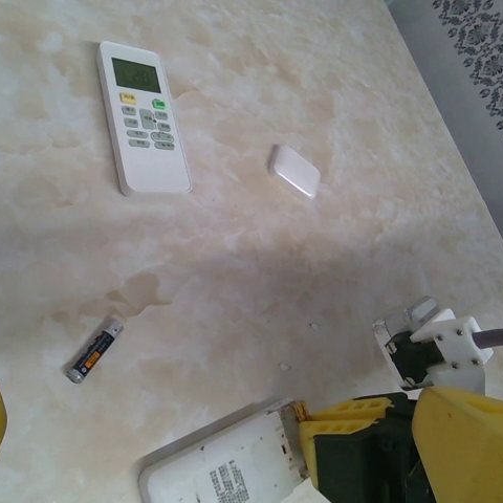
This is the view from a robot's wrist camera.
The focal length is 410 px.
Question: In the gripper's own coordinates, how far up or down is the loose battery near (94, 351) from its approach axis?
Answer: You'd move 8.6 centimeters down.

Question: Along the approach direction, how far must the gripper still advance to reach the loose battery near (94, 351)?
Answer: Approximately 12.3 centimeters.

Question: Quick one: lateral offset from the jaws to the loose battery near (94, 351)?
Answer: Roughly 6.7 centimeters to the left.

